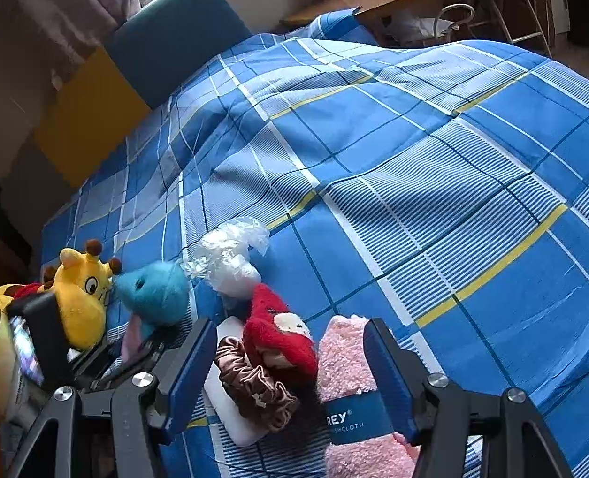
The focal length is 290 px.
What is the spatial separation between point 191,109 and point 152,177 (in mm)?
154

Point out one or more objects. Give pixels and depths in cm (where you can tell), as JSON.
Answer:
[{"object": "brown scrunchie", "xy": [258, 382], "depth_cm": 15.1}, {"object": "red plush", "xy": [277, 330], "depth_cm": 16.7}, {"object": "pale tin can", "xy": [0, 367]}, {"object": "teal plush toy", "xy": [155, 288], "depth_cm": 22.6}, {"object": "pink washcloth roll", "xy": [357, 410], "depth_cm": 12.8}]

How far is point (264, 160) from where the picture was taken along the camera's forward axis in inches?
13.54

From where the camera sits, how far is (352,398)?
132mm

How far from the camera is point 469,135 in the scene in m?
0.24

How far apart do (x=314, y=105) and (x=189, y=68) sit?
0.56 metres

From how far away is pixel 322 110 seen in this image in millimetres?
349

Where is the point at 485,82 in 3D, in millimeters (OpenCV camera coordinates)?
(240, -197, 263)

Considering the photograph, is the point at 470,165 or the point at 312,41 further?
the point at 312,41

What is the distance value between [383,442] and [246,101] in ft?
1.45

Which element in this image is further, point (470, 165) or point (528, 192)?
point (470, 165)

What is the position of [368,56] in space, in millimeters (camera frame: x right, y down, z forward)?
(131, -323, 422)

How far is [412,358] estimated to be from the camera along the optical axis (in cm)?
8.4

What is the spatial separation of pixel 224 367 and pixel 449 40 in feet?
3.19

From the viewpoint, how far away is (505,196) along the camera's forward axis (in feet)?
0.62

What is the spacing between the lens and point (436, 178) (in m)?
0.23

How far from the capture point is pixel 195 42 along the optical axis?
0.65 metres
